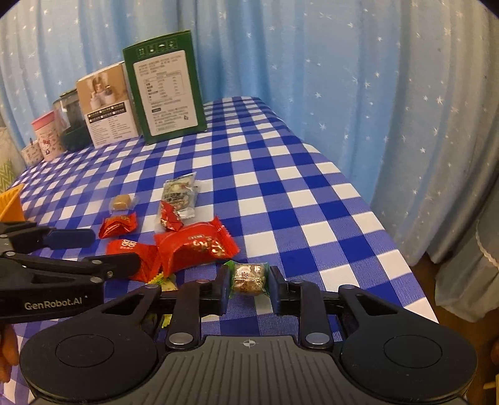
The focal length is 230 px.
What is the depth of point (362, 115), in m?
0.67
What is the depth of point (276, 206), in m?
0.25
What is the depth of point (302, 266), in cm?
18.9
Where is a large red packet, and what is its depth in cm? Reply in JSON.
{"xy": [198, 244], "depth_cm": 18.5}
